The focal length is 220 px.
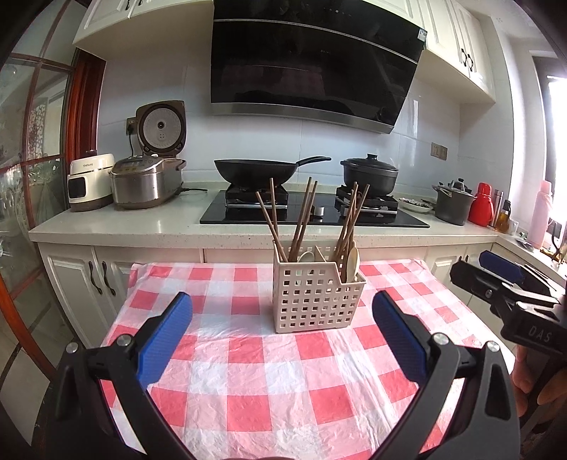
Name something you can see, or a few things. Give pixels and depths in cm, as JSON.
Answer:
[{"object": "pale spoon", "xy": [353, 264], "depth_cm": 35.8}, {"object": "checked tablecloth", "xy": [248, 372], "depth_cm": 27.3}, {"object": "slotted utensil basket", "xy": [316, 301], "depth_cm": 33.3}]

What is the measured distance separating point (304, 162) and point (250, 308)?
646mm

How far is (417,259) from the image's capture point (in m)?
0.66

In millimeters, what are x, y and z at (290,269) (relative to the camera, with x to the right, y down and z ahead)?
(10, 51, 301)

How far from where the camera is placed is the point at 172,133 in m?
0.82

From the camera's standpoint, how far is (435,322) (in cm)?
36.2

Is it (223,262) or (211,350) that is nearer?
(211,350)

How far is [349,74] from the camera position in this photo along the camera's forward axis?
723mm

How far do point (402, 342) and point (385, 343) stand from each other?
1.049 ft

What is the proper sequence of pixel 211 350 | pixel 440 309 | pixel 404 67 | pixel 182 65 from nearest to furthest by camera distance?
pixel 211 350 → pixel 440 309 → pixel 404 67 → pixel 182 65

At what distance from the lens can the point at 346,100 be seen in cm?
83.0

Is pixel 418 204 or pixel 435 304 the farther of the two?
pixel 418 204

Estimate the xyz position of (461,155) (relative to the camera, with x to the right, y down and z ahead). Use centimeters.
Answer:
(130.1, -56.3, 111.7)

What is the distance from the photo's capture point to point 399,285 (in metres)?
0.50

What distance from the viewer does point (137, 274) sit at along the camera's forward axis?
482 mm

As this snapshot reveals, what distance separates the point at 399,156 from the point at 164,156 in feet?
4.21

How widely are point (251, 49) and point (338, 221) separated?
73.9 centimetres

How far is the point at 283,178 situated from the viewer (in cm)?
73.5
